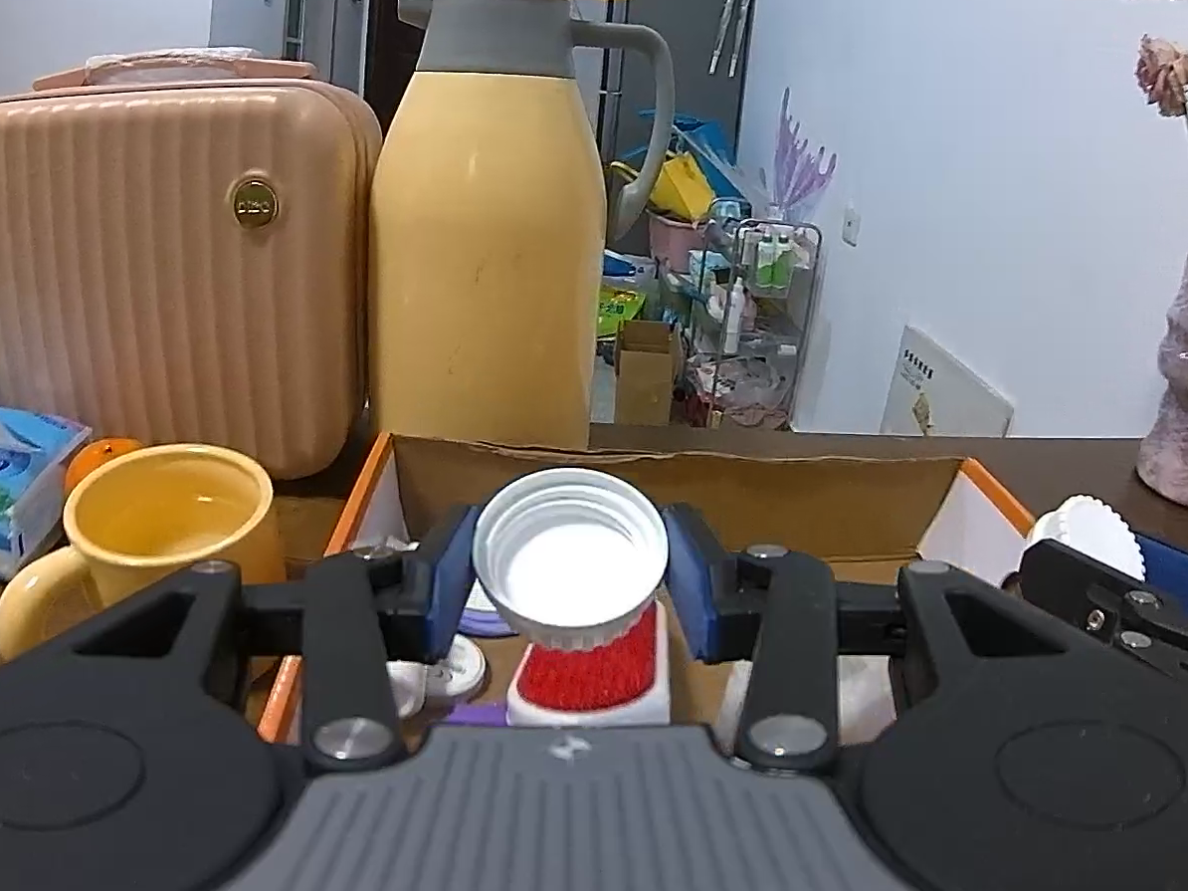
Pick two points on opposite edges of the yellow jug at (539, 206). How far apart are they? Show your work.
Actual size ≈ 15.2 cm
Endpoints: (373, 184), (637, 220)
Size in the image = √((637 − 373)² + (220 − 184)²) = 266 px
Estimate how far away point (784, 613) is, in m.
0.086
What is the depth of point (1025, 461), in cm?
53.8
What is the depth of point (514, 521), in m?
0.144
